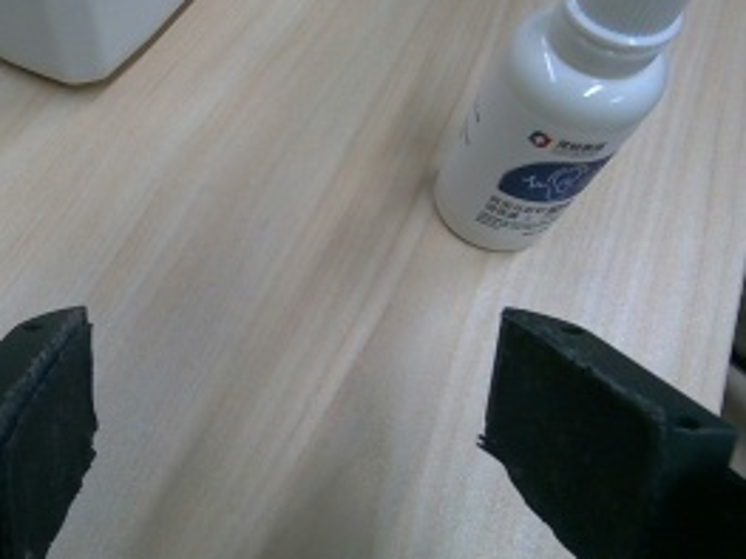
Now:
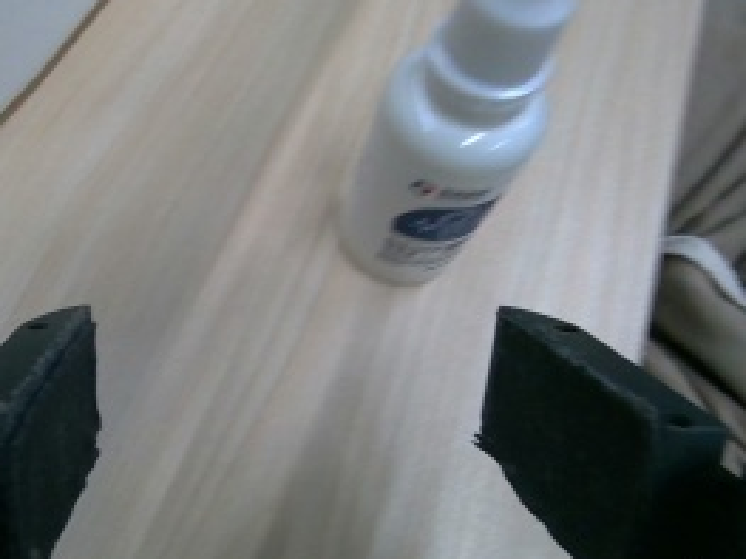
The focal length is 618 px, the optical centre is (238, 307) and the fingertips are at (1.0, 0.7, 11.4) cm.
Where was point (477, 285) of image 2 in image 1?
[569, 258]
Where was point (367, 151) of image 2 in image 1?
[477, 111]
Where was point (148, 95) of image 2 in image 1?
[250, 65]
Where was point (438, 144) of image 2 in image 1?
[563, 93]
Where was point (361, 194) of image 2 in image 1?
[467, 154]
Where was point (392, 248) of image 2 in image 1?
[495, 208]
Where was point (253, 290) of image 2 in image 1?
[350, 250]
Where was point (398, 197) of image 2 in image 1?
[511, 151]
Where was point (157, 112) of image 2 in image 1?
[258, 81]
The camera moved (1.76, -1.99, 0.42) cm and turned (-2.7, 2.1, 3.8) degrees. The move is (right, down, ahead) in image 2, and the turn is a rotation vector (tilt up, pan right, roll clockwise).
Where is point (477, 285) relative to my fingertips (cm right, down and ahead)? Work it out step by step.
Match in image 1: (569, 258)
Lens distortion: small
Without the rotation = (569, 258) rotated by (2.7, -2.1, -3.8) degrees = (537, 209)
Parallax in y = 209 - 285 = -76 px
Pixels from centre = 209 - 307 = -98 px
Depth = (focal length * move down - pixels from centre * move ahead) / parallax = (618 * (-1.99) - (-98) * 0.42) / (-76) = (-1229.82 - (-41.16)) / (-76) = -1188.66 / (-76) = 15.6 cm
Right of the camera = (x - centre x) * depth / focal length = (477 - 238) * 15.6 / 618 = 6.0 cm
Down from the camera = (y - centre y) * depth / focal length = (285 - 307) * 15.6 / 618 = -0.6 cm
From the fingertips = (right, down, depth) - fingertips = (6.0, -0.6, 15.6) - (1.0, 0.7, 11.4) = (5.0, -1.3, 4.2) cm
Would the fingertips close on that exact spot? no
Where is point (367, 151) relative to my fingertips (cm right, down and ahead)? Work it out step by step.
Match in image 1: (477, 111)
Lens distortion: small
Without the rotation = (477, 111) rotated by (2.7, -2.1, -3.8) degrees = (441, 66)
Parallax in y = 66 - 151 = -85 px
Pixels from centre = 66 - 307 = -241 px
Depth = (focal length * move down - pixels from centre * move ahead) / parallax = (618 * (-1.99) - (-241) * 0.42) / (-85) = (-1229.82 - (-101.22)) / (-85) = -1128.6 / (-85) = 13.3 cm
Right of the camera = (x - centre x) * depth / focal length = (367 - 238) * 13.3 / 618 = 2.8 cm
Down from the camera = (y - centre y) * depth / focal length = (151 - 307) * 13.3 / 618 = -3.4 cm
From the fingertips = (right, down, depth) - fingertips = (2.8, -3.4, 13.3) - (1.0, 0.7, 11.4) = (1.8, -4.1, 1.9) cm
Would the fingertips close on that exact spot? no
